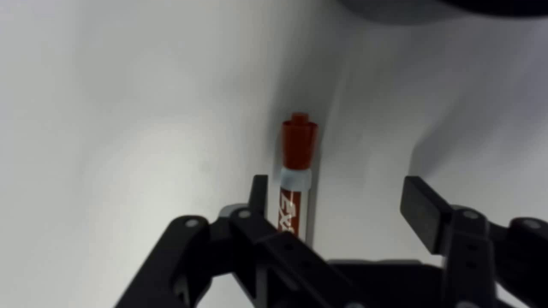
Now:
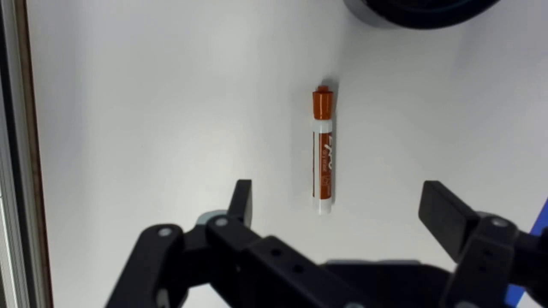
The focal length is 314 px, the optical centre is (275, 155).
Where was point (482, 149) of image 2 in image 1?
hidden
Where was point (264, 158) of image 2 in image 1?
hidden
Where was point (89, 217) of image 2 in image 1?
out of view
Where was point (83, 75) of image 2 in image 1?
out of view
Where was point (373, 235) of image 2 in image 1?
out of view
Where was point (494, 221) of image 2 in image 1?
on the gripper
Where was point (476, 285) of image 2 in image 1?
on the gripper
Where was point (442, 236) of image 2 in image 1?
on the gripper
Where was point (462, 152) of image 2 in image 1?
hidden
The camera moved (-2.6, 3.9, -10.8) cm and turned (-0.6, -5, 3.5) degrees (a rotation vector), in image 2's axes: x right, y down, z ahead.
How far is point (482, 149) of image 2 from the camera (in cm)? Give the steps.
In image 1: hidden, so can't triangulate
Depth by eye ≈ 28.7 cm
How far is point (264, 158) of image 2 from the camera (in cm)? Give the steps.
In image 1: hidden, so can't triangulate
Depth by eye ≈ 30.9 cm
